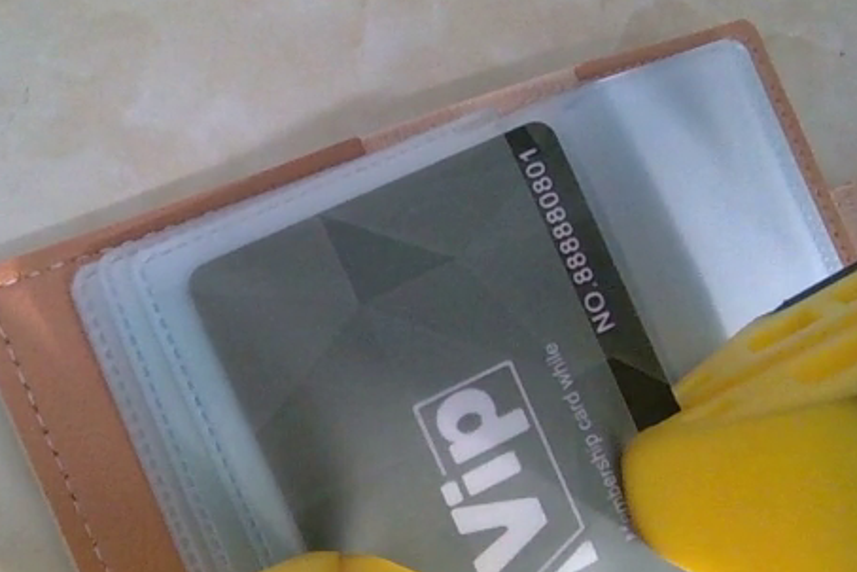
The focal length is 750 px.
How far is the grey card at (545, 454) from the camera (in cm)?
10.3
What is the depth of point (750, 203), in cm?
12.0
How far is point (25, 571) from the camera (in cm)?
9.1
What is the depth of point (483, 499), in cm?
9.7
